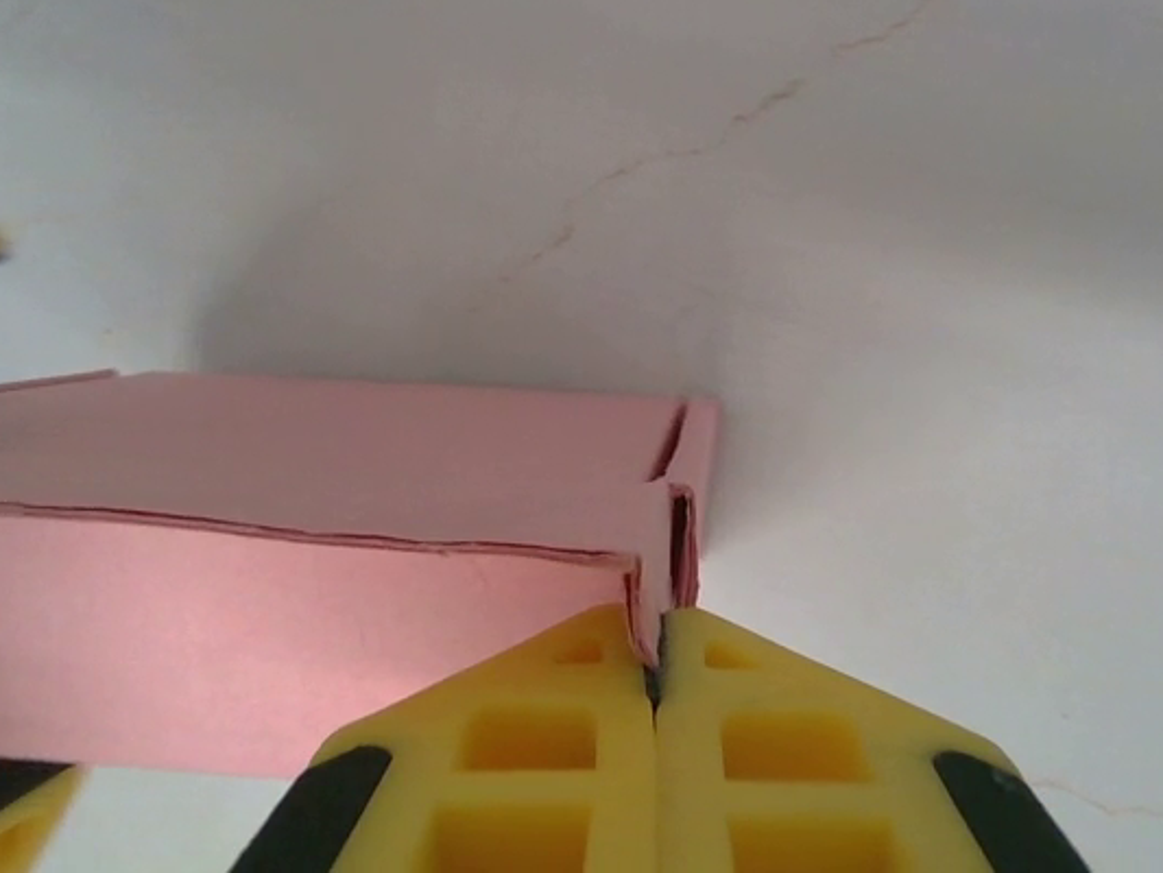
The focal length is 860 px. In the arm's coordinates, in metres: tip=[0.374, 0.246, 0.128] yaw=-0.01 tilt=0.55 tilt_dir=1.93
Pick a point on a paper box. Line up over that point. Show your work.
Paper box: at (282, 546)
Where the gripper would land: (761, 512)
Offset right in the image ≈ -0.045 m
Offset up in the image ≈ 0.011 m, ignoring height (the point only appears below the landing spot because of the viewpoint)
Image right, in the arm's axes = (cos(yaw), sin(yaw)) = (cos(-0.01), sin(-0.01)) = (1.000, -0.010)
Image up, in the arm's axes = (-sin(yaw), cos(yaw)) = (0.010, 1.000)
Move = offset right * image right + offset up * image up = -0.045 * (1.000, -0.010) + 0.011 * (0.010, 1.000) = (-0.045, 0.011) m
Target = tip + move = (0.374, 0.246) + (-0.045, 0.011) = (0.329, 0.257) m
Length of the move = sqrt((-0.045)^2 + 0.011^2) = 0.046 m
Lined up to begin with (within 0.02 m)? 0.046 >= 0.02, so no
